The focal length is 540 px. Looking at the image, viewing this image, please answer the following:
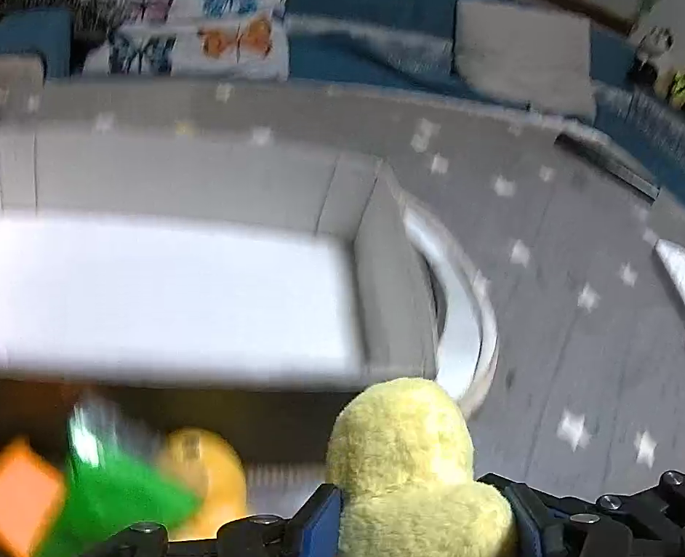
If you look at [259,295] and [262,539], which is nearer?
[262,539]

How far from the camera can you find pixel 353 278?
1.207ft

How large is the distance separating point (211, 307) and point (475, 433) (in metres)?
0.17

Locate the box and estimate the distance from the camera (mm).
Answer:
(145,292), 318 mm

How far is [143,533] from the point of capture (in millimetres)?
90

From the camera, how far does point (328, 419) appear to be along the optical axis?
22.6 centimetres

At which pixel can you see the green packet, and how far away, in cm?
(115,496), 16.0 cm

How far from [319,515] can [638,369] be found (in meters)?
0.34

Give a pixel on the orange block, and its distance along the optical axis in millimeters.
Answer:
(17, 499), 185 millimeters

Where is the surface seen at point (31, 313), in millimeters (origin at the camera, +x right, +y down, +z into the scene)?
(-187, 13, 286)

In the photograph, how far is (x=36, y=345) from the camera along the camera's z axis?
0.27m

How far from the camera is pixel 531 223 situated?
0.50 metres

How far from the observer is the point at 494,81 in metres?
1.88

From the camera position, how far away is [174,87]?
568 millimetres

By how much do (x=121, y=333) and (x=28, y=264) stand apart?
0.10 meters

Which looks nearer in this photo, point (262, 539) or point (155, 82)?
point (262, 539)

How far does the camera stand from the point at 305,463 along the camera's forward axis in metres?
0.25

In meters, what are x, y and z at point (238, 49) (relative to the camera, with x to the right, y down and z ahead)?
(-0.316, -0.667, 1.457)

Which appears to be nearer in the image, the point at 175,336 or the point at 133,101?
the point at 175,336

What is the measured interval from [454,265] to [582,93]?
1897 mm
